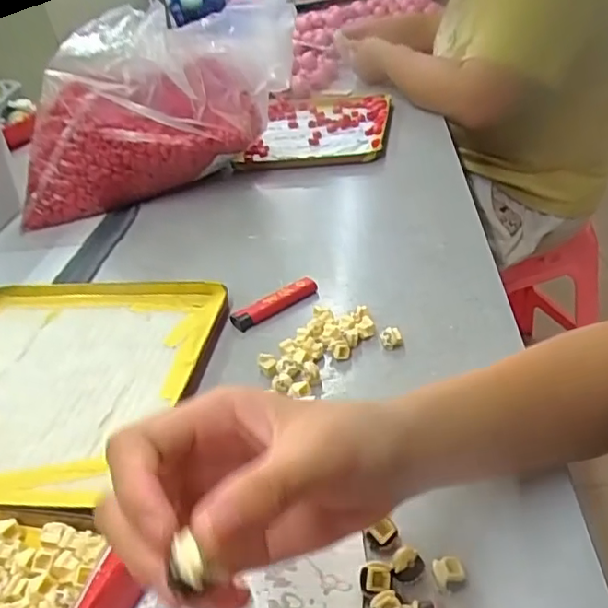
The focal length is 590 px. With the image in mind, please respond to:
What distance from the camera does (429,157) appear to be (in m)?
0.783

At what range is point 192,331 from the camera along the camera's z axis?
486mm

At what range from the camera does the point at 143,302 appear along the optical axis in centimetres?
52.7

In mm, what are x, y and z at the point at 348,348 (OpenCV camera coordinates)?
(33, 33, 431)

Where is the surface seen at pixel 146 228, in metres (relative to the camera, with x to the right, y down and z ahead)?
(-0.172, -0.083, 0.658)

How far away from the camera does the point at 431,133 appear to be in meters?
0.829

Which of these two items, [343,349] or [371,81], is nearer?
[343,349]

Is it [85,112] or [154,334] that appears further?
[85,112]

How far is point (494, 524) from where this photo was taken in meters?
0.290

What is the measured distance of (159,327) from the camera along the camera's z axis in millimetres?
492

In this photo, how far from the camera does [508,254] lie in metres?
0.972

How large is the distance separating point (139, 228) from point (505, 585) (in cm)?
52.1

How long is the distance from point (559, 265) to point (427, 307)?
72.0 cm

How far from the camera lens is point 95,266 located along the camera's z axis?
63.0cm

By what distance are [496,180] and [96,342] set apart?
27.58 inches

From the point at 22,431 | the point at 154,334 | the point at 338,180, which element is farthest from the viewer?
the point at 338,180

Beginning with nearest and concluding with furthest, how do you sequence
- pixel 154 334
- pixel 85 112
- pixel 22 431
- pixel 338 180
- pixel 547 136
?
pixel 22 431 < pixel 154 334 < pixel 85 112 < pixel 338 180 < pixel 547 136

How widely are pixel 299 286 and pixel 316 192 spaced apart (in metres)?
0.217

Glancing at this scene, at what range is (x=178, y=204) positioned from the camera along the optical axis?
0.685 metres

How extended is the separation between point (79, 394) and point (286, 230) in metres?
0.263

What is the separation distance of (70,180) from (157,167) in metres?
0.094

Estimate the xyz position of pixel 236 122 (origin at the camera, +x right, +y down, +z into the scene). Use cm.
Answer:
(-7.5, -20.3, 67.4)
